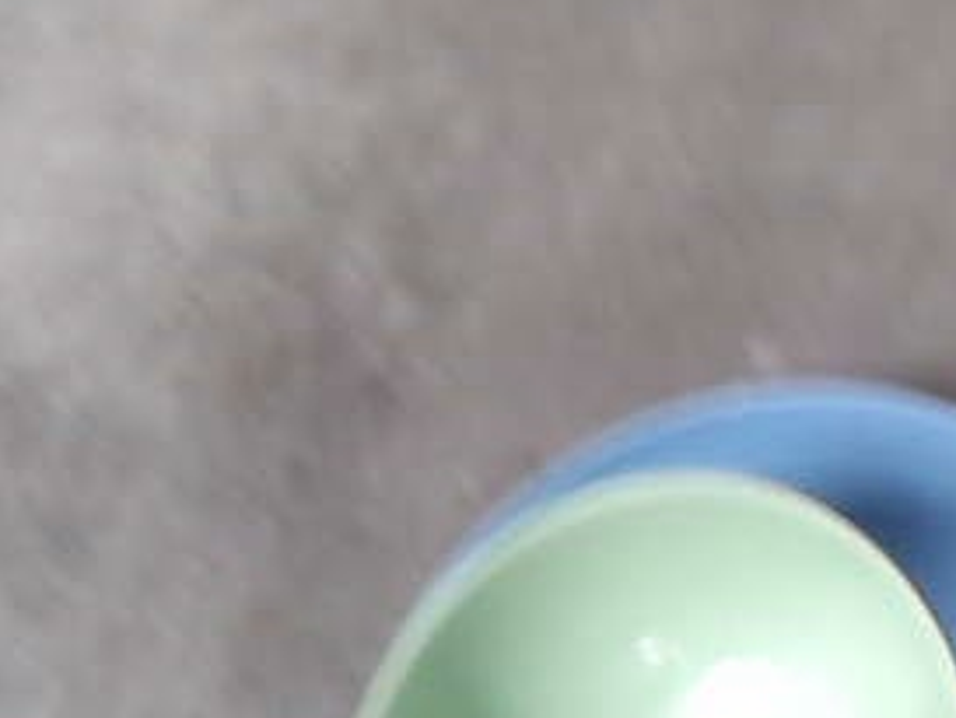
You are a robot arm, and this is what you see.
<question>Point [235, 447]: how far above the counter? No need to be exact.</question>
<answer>0 cm</answer>
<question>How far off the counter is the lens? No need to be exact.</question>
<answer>33 cm</answer>
